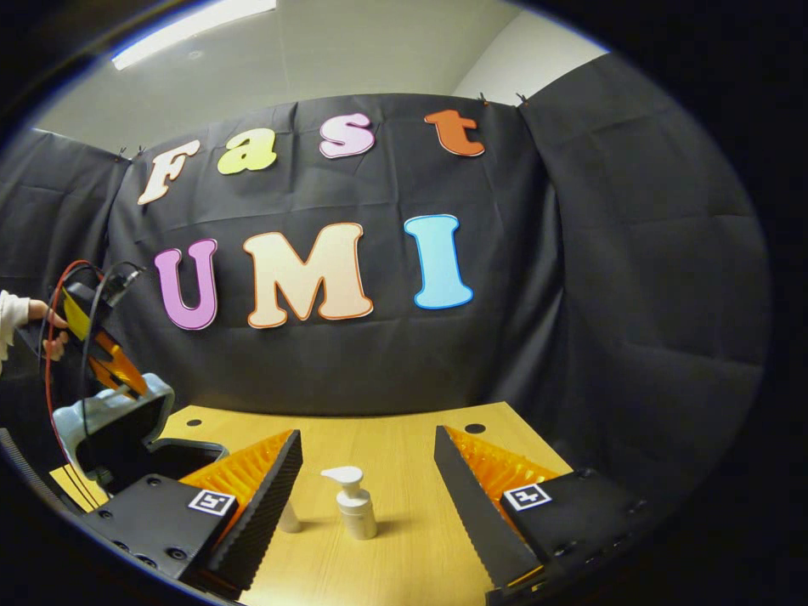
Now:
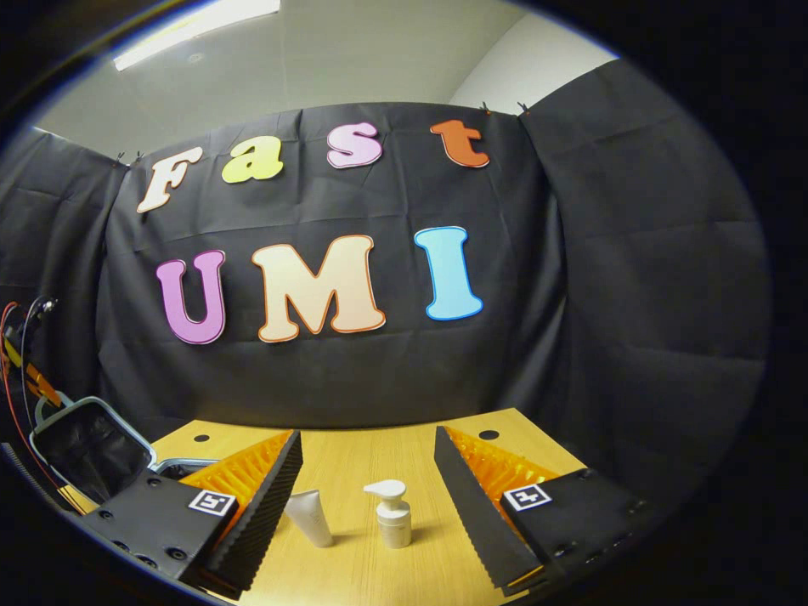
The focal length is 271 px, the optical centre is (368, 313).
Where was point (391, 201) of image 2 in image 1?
[382, 189]
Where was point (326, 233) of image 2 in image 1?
[316, 221]
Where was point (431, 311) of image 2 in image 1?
[419, 299]
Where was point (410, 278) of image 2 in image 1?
[400, 266]
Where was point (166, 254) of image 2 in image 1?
[163, 243]
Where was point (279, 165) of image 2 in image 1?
[273, 156]
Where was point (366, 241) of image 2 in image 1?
[356, 229]
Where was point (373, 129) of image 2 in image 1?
[366, 120]
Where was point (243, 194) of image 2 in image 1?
[237, 184]
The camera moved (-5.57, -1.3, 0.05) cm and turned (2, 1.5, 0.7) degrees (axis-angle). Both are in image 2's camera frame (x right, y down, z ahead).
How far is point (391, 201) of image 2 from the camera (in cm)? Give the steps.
Same point in image 1: (382, 189)
Lens distortion: too large to triangulate
Depth by eye ≈ 82.2 cm
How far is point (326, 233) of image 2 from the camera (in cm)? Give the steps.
Same point in image 1: (316, 221)
Lens distortion: too large to triangulate
Depth by eye ≈ 79.6 cm
